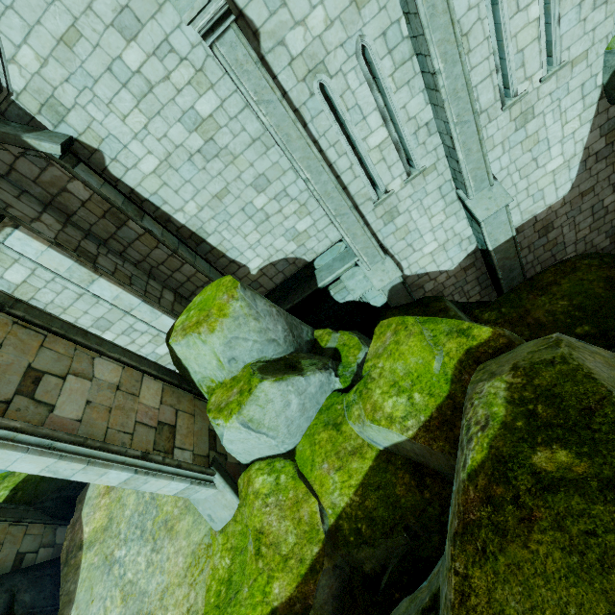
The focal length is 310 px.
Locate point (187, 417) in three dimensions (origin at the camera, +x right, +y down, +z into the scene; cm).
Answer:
(-238, 219, 613)

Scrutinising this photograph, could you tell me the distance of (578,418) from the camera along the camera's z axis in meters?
2.77

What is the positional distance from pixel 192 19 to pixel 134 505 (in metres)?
10.3

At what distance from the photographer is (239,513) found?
582 cm

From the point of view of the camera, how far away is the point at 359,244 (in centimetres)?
791

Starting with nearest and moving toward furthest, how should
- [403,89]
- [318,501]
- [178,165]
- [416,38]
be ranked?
[318,501] → [416,38] → [403,89] → [178,165]

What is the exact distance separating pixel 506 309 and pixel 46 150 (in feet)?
36.9

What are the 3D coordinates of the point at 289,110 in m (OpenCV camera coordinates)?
(-0.32, -3.57, 5.59)

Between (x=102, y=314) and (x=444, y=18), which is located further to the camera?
(x=102, y=314)

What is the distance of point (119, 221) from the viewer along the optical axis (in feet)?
22.9

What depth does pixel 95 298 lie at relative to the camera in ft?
24.1

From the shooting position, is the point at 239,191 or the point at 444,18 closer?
the point at 444,18

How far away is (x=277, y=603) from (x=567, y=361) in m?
5.09

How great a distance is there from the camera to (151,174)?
281 inches

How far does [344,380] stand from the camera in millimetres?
6602

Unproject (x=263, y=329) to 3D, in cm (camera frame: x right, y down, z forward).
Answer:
(-87, 43, 613)

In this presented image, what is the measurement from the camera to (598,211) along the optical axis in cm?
931

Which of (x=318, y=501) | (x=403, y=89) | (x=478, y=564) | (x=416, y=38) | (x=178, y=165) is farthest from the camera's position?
(x=178, y=165)

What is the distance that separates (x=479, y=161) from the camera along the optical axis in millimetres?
7180

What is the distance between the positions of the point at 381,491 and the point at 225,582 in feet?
10.8

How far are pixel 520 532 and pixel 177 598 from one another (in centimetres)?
660

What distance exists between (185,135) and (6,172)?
3453 mm

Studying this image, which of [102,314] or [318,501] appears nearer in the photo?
[318,501]
